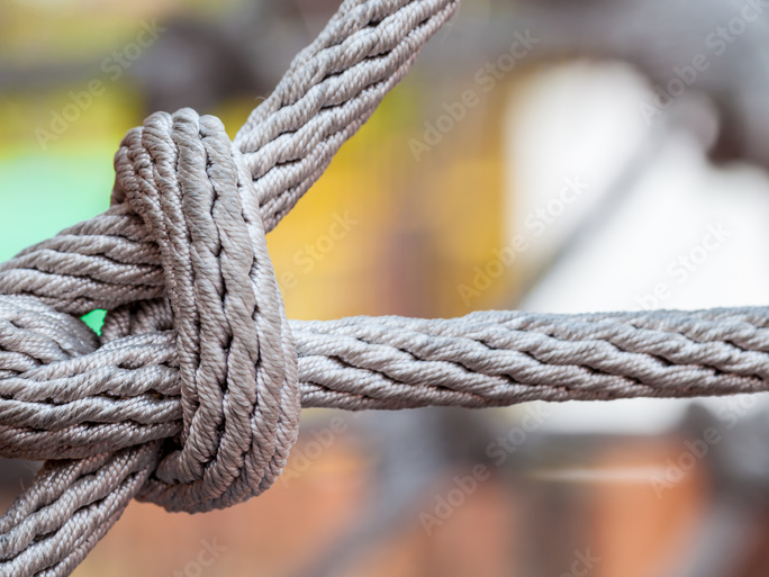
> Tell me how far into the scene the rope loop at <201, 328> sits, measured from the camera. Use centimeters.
Somewhere near 17.8 cm.
